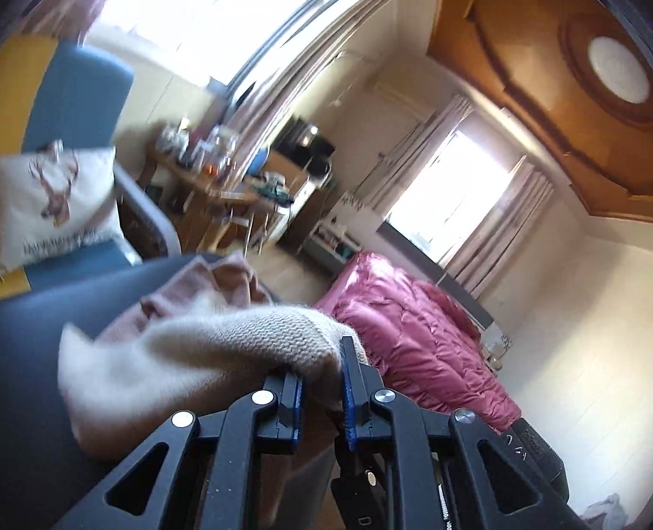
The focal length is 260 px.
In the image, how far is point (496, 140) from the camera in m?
2.542

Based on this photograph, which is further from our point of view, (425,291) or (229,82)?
(425,291)

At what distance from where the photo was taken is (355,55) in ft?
6.429

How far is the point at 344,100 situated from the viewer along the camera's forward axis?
2569mm

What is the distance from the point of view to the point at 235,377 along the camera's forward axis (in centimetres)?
9.7

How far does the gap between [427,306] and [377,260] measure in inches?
25.61

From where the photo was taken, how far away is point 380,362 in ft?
3.413

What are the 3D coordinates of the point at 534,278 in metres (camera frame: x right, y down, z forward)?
(2.723, 0.144, 2.641)

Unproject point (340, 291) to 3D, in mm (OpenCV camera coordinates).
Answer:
(82, 154, 1510)

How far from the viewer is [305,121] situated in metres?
2.235

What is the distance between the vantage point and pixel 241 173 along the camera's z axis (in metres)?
1.586

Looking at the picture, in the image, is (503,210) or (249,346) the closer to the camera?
(249,346)

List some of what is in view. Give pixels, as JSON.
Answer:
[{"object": "pink garment", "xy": [221, 279]}, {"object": "white deer cushion", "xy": [50, 206]}, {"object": "blue chair", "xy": [75, 121]}, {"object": "cream knit garment", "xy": [187, 356]}, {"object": "dark round table", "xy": [19, 378]}]

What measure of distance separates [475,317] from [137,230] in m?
3.322

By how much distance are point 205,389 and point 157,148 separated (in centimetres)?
138.5

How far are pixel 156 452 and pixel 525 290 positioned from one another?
12.264 feet

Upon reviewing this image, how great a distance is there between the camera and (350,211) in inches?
114.78

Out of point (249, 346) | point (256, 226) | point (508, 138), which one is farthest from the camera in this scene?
point (508, 138)
